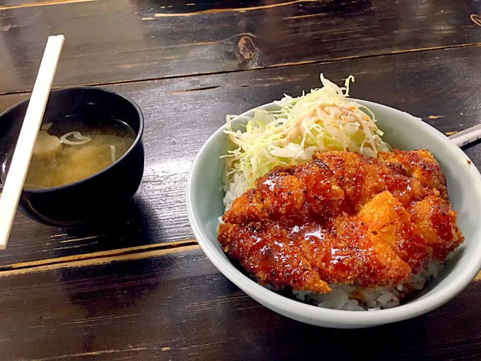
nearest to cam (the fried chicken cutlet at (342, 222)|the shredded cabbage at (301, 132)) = the fried chicken cutlet
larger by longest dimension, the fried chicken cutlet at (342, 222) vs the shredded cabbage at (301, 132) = the fried chicken cutlet
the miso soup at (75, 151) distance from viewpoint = 17 inches
